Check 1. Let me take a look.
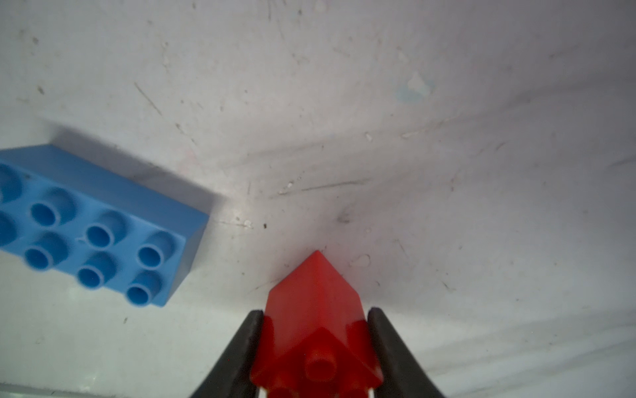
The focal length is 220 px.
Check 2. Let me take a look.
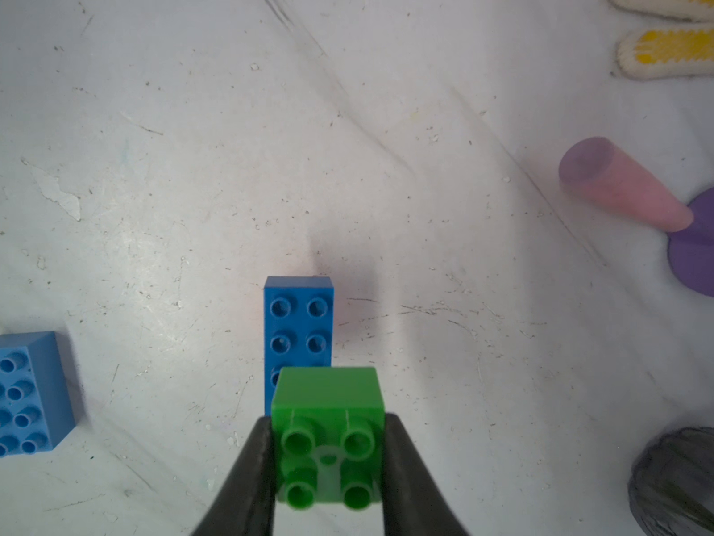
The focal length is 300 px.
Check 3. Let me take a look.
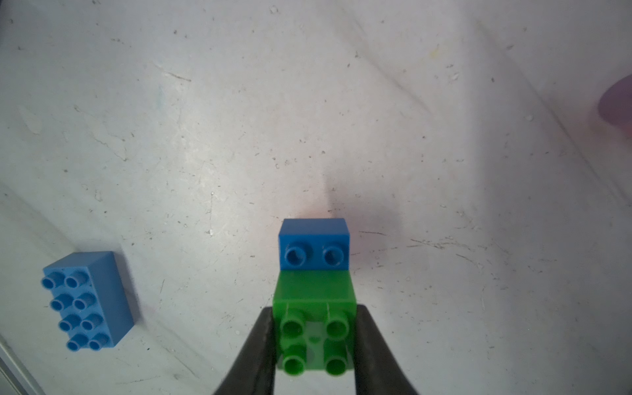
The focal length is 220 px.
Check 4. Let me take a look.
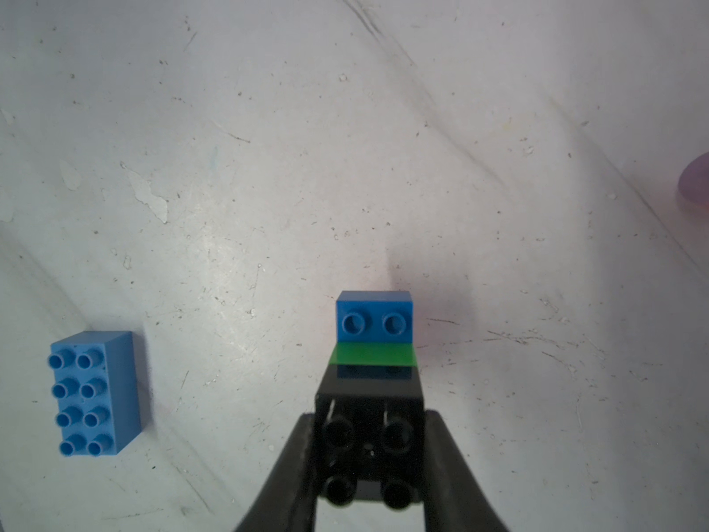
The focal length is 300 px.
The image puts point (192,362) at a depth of 19cm.
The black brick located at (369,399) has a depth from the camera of 9cm.
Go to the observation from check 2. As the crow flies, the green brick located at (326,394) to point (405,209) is 13cm.
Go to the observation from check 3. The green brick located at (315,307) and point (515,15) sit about 18cm from each other.
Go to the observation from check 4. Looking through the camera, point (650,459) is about 18cm away.
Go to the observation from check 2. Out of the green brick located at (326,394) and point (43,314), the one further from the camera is point (43,314).
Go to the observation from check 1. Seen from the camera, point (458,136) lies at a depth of 9cm.
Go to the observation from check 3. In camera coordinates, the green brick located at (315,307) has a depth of 8cm.
